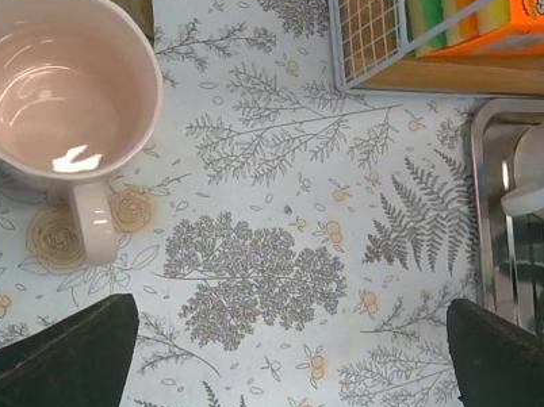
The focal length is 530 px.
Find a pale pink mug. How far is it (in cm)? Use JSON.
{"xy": [56, 84], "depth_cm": 30.4}
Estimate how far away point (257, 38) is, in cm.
36.2
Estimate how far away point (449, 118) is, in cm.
42.7
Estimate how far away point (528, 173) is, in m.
0.434
